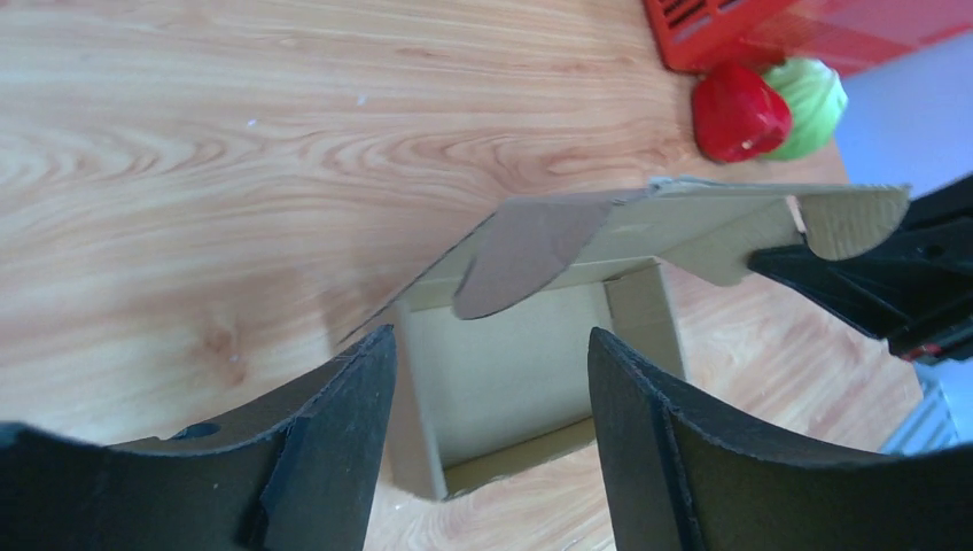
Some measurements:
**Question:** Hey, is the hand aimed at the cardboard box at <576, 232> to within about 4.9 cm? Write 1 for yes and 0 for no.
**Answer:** 1

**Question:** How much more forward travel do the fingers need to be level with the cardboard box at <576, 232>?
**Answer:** Around 3.5 cm.

